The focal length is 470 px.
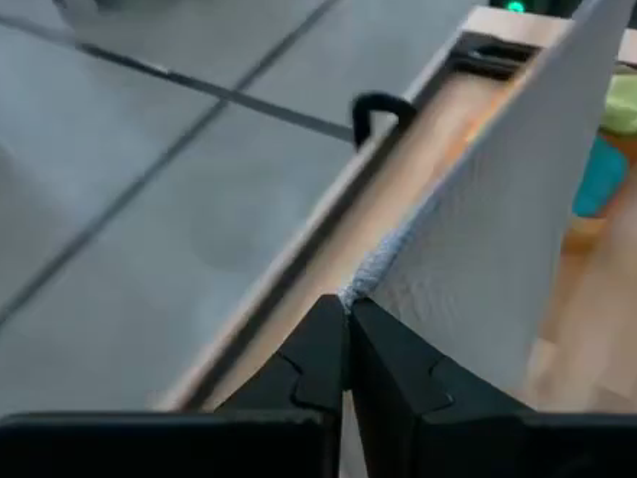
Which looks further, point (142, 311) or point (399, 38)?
point (399, 38)

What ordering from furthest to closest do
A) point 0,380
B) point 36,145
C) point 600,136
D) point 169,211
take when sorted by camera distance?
point 36,145
point 169,211
point 0,380
point 600,136

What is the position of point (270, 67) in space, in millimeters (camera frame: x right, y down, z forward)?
(-253, -910, 2470)

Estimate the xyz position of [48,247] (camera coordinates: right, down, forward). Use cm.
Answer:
(-110.6, 3.6, 188.4)

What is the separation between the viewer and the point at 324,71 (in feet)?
7.772

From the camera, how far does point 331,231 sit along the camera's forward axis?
612 mm

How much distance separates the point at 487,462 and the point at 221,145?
215.7 centimetres

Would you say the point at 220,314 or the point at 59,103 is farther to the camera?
the point at 59,103

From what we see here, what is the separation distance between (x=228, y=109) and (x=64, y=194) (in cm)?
85.0

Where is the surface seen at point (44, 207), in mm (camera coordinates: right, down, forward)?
(-1221, -141, 2045)

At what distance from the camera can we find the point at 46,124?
243.0cm

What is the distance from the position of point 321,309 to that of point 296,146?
198.2 centimetres

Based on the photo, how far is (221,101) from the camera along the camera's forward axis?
2.304 meters

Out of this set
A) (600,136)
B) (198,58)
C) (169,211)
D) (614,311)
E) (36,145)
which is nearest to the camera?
(614,311)

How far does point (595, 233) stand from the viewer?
51.1 centimetres

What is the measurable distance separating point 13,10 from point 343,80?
282.2cm

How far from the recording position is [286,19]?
2738 millimetres

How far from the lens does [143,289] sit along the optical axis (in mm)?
1683

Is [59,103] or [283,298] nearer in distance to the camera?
[283,298]

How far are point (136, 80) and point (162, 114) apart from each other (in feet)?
1.376

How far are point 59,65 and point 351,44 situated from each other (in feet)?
5.830

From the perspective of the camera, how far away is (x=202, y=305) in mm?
1613

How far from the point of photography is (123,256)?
1794 mm
